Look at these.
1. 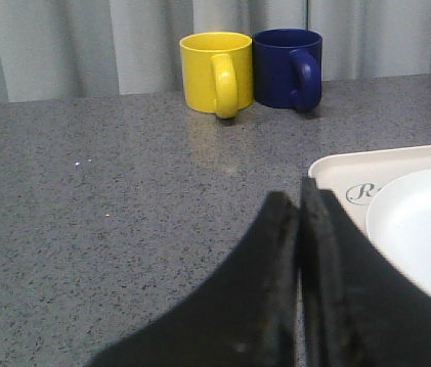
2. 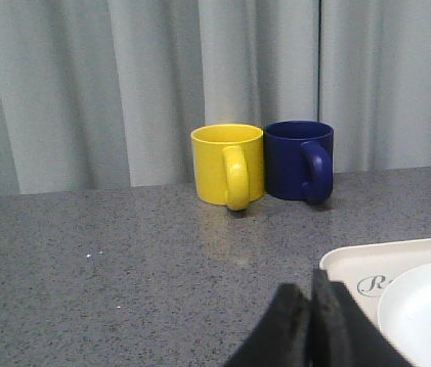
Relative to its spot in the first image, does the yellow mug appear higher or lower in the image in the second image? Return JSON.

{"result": "lower"}

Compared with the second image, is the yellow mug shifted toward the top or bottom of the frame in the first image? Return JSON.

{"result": "top"}

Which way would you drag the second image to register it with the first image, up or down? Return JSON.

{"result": "up"}

